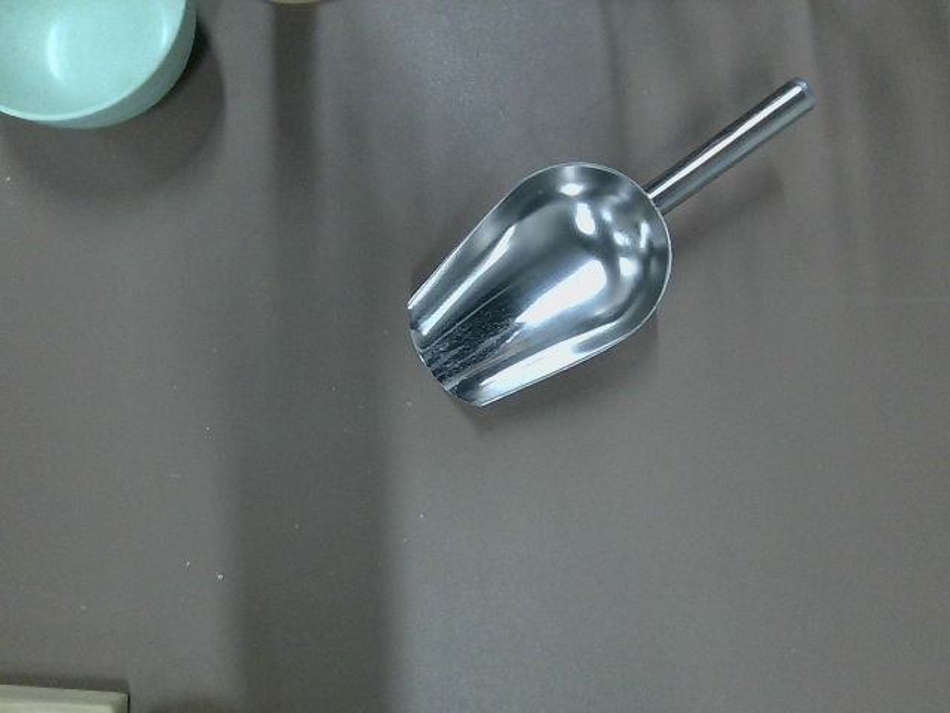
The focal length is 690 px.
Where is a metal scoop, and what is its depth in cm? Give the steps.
Location: (561, 271)
Endpoints: (556, 166), (668, 279)
Apparent size = sqrt((668 - 556)**2 + (279 - 166)**2) = 159 px
True size ~ 8.2 cm
Distance = focal length * true size / apparent size = 690 * 8.2 / 159 = 35.6 cm
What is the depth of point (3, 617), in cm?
38.8
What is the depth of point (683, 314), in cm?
39.0
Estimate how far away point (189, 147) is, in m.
0.401
